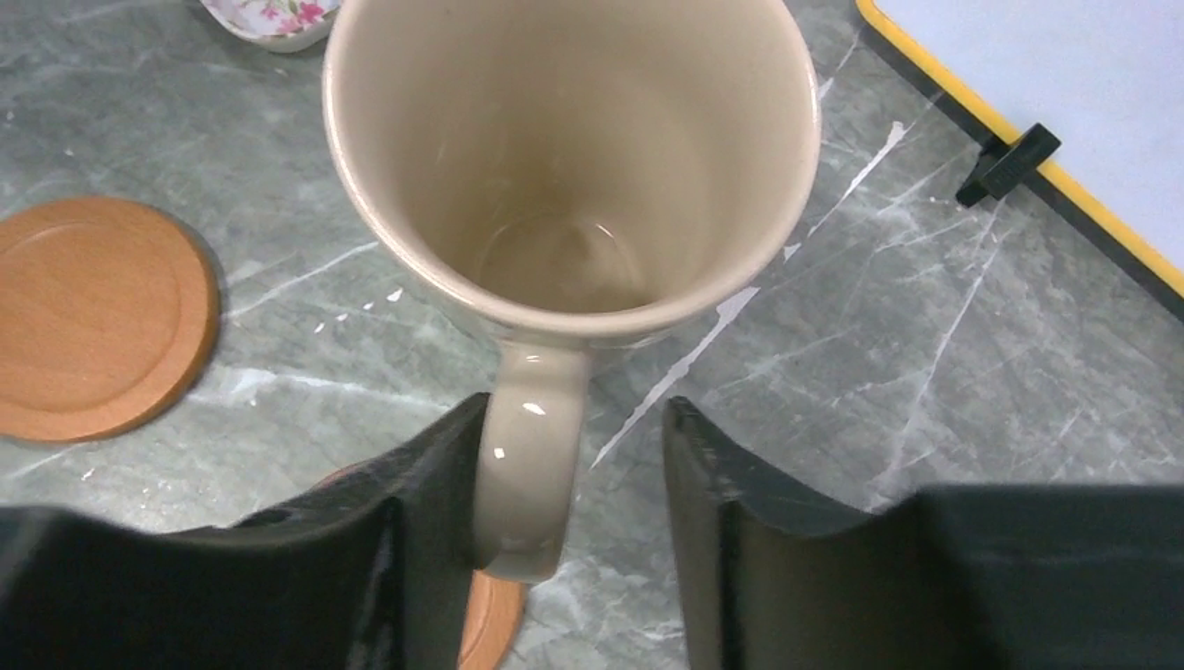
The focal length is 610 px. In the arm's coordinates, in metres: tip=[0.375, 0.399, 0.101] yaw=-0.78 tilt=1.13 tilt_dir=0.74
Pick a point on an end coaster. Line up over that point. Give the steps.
End coaster: pixel (109, 285)
Where the gripper would land: (579, 408)
Error right in the picture ≈ -0.168 m
Error up in the picture ≈ 0.052 m
Picture right, in the arm's axes = (cos(yaw), sin(yaw)) = (cos(-0.78), sin(-0.78)) = (0.711, -0.703)
Picture up, in the arm's axes = (-sin(yaw), cos(yaw)) = (0.703, 0.711)
Move = error right × picture right + error up × picture up = -0.168 × (0.711, -0.703) + 0.052 × (0.703, 0.711) = (-0.083, 0.155) m
New position = tip + move = (0.375, 0.399) + (-0.083, 0.155) = (0.292, 0.554) m
Length of the move = √((-0.083)² + 0.155²) = 0.176 m
Lined up already (within 0.02 m)? 0.176 ≥ 0.02, so no
